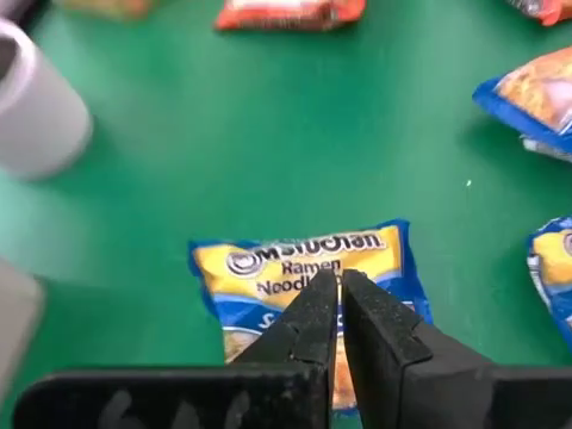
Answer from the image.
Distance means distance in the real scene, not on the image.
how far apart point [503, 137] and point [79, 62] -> 0.384 m
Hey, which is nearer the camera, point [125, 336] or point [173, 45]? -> point [125, 336]
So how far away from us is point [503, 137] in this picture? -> 0.286 m
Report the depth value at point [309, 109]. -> 0.319 m
